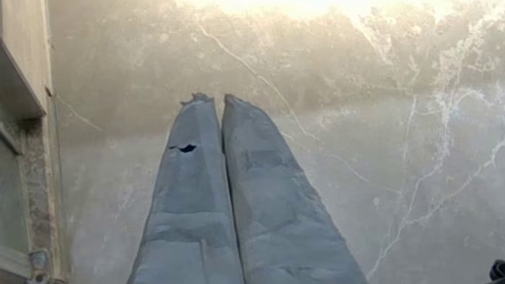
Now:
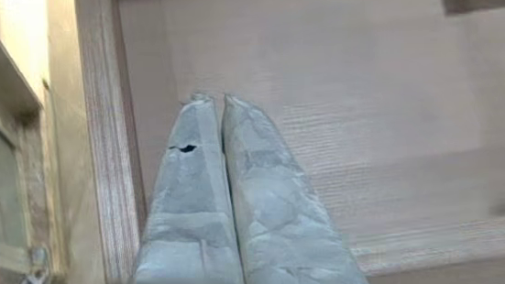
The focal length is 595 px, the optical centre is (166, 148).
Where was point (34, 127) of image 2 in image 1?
[36, 133]
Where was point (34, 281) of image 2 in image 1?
out of view
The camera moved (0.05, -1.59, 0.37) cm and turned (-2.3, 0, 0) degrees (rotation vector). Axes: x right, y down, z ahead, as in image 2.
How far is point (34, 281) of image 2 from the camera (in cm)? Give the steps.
Match in image 1: out of view, so can't triangulate
Estimated depth ≈ 57.9 cm
